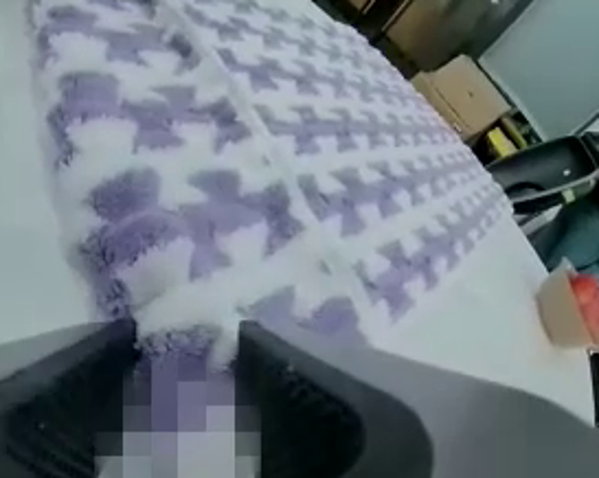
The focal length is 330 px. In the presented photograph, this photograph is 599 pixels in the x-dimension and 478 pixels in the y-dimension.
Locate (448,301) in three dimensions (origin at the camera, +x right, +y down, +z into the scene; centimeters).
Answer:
(10.3, 4.5, 24.2)

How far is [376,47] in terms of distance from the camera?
9.728 ft

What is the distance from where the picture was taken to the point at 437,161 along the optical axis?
371 mm

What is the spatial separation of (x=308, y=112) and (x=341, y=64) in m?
0.141

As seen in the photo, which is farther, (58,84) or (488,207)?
(488,207)

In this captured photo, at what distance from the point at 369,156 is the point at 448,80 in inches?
92.96

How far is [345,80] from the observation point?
320mm

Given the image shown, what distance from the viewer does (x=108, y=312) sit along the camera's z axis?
93mm

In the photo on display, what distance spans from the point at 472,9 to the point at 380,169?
3.096 metres

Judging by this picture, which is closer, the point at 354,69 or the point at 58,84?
the point at 58,84

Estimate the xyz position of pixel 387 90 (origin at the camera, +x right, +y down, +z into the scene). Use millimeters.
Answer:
(111, -167, 381)

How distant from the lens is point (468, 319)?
0.823ft

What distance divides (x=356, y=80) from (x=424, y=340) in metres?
0.260

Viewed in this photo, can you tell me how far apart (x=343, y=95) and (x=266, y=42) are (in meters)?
0.085

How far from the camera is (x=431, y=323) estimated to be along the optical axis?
0.712 feet

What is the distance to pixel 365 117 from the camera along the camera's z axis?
0.983ft

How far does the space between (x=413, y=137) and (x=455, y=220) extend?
0.328 feet

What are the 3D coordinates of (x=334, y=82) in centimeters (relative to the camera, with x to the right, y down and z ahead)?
(3.9, -14.4, 30.1)

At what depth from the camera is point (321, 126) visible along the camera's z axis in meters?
0.243

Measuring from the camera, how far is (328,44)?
35.2 centimetres
